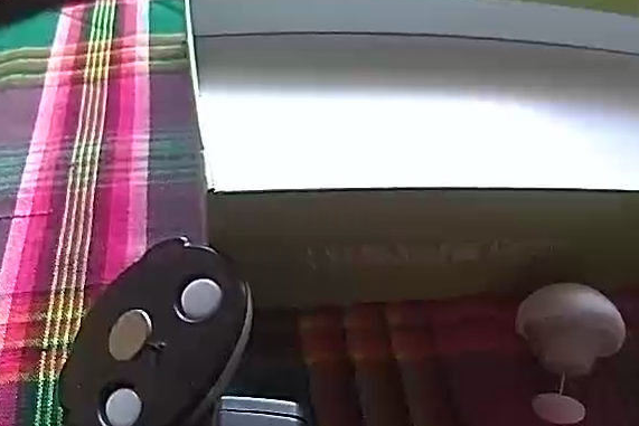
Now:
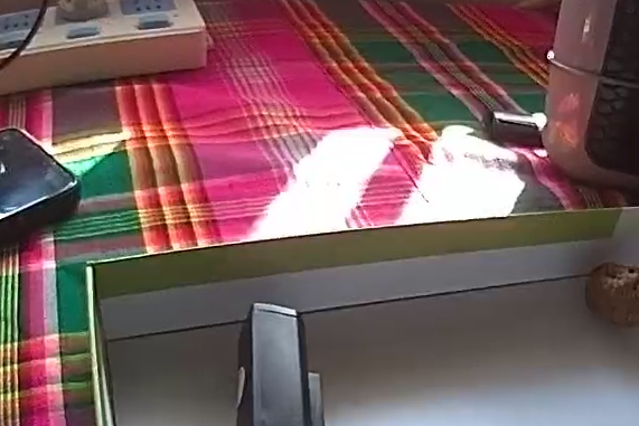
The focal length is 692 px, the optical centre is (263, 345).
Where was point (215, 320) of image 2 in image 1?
[294, 28]
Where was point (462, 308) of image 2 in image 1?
[510, 49]
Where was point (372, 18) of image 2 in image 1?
out of view
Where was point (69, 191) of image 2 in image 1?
out of view
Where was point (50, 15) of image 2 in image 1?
out of view
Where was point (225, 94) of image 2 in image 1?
out of view
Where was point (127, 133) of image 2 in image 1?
out of view
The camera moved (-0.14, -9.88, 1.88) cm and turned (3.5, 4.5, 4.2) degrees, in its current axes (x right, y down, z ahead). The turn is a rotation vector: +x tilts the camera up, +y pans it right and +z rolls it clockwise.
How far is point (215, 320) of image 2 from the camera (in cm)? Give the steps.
In image 1: (294, 28)
Lens distortion: too large to triangulate
Depth ≈ 23.4 cm
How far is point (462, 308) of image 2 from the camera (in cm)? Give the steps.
In image 1: (510, 49)
Lens distortion: too large to triangulate
Depth ≈ 24.8 cm
